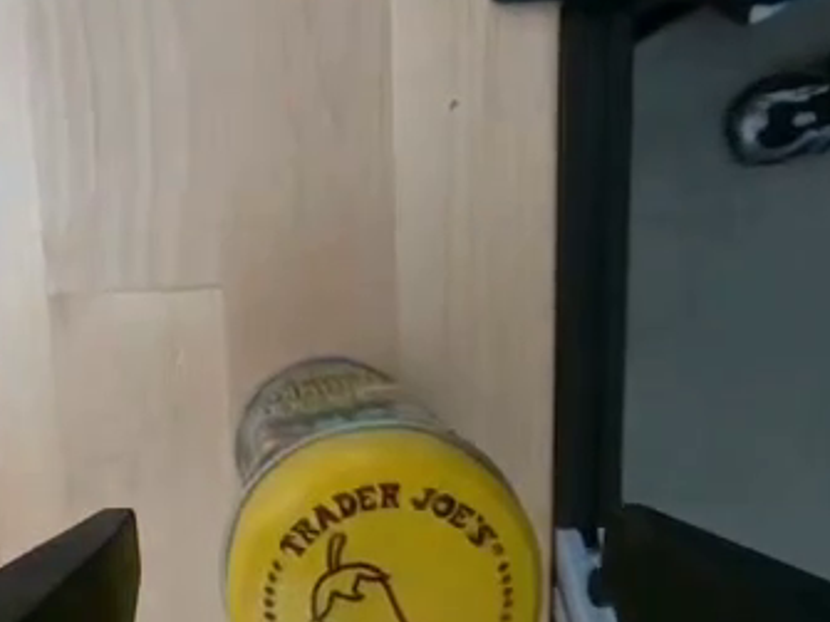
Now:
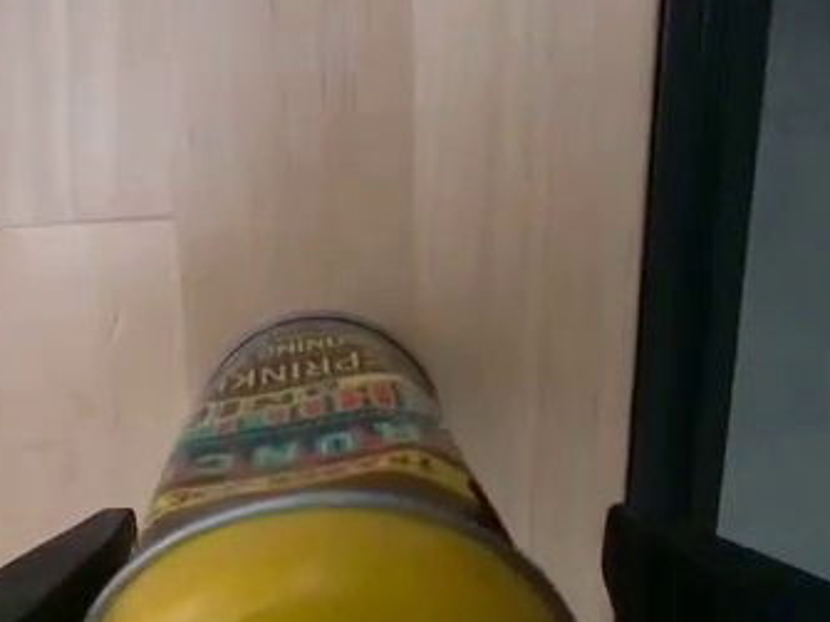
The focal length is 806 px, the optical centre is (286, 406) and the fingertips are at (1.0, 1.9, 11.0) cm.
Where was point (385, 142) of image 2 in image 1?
[374, 236]
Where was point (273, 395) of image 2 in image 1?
[313, 399]
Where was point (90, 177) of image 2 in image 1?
[162, 257]
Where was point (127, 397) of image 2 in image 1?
[181, 419]
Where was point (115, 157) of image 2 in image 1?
[180, 243]
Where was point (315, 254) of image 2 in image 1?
[324, 315]
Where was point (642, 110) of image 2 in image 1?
[550, 214]
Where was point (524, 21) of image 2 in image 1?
[467, 152]
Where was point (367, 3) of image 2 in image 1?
[361, 141]
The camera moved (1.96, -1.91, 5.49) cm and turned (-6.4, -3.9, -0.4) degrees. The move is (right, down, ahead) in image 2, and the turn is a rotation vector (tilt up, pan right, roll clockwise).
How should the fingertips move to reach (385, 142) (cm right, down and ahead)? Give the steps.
Same point in image 1: (374, 236)
Lens distortion: small
Without the rotation = (374, 236) rotated by (6.4, 3.9, 0.4) degrees = (435, 138)
Parallax in x = 435 - 385 = 50 px
Pixels from centre = 435 - 286 = 149 px
Depth = (focal length * move right - pixels from centre * move ahead) / parallax = (806 * 1.96 - 149 * 5.49) / 50 = (1579.76 - 818.01) / 50 = 761.75 / 50 = 15.2 cm
Right of the camera = (x - centre x) * depth / focal length = (385 - 286) * 15.2 / 806 = 1.9 cm
Down from the camera = (y - centre y) * depth / focal length = (142 - 406) * 15.2 / 806 = -5.0 cm
From the fingertips = (right, down, depth) - fingertips = (1.9, -5.0, 15.2) - (1.0, 1.9, 11.0) = (0.9, -6.9, 4.2) cm
If I closed now, would that point be between the fingertips? no
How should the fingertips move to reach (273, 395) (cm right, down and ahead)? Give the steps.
Same point in image 1: (313, 399)
Lens distortion: small
Without the rotation = (313, 399) rotated by (6.4, 3.9, 0.4) degrees = (369, 309)
Parallax in x = 369 - 273 = 96 px
Pixels from centre = 369 - 286 = 83 px
Depth = (focal length * move right - pixels from centre * move ahead) / parallax = (806 * 1.96 - 83 * 5.49) / 96 = (1579.76 - 455.67) / 96 = 1124.09 / 96 = 11.7 cm
Right of the camera = (x - centre x) * depth / focal length = (273 - 286) * 11.7 / 806 = -0.2 cm
Down from the camera = (y - centre y) * depth / focal length = (395 - 406) * 11.7 / 806 = -0.2 cm
From the fingertips = (right, down, depth) - fingertips = (-0.2, -0.2, 11.7) - (1.0, 1.9, 11.0) = (-1.2, -2.1, 0.7) cm
If I closed now, would that point be between the fingertips? maybe
